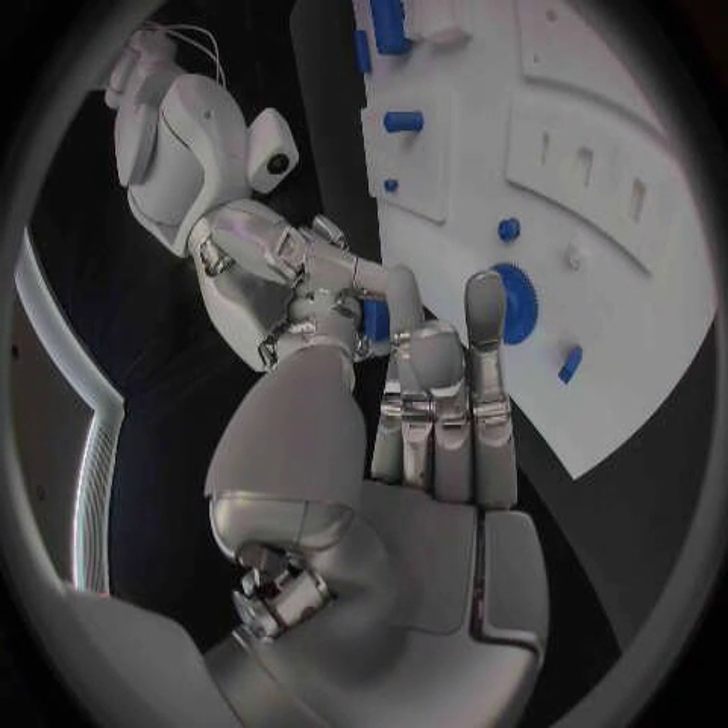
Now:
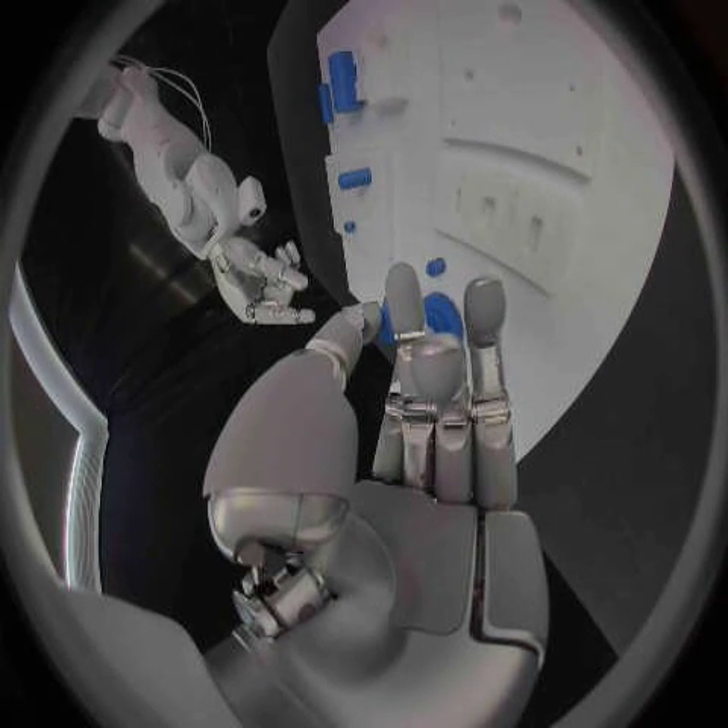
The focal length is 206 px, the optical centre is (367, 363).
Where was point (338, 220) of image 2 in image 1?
[375, 180]
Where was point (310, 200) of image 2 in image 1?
[338, 168]
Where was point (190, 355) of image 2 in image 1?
[208, 336]
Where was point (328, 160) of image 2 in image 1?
[364, 113]
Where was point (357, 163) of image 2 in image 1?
[405, 106]
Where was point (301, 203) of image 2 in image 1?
[327, 174]
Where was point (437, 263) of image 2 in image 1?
[510, 224]
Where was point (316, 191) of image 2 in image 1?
[346, 156]
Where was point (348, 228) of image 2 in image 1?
[389, 186]
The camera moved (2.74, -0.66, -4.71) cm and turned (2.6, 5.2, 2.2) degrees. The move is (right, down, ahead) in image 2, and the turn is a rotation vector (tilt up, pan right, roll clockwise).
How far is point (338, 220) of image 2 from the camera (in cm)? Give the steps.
Match in image 1: (375, 180)
Lens distortion: too large to triangulate
Depth by eye ~ 30.1 cm
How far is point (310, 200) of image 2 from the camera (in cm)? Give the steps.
Match in image 1: (338, 168)
Lens distortion: too large to triangulate
Depth by eye ~ 41.6 cm
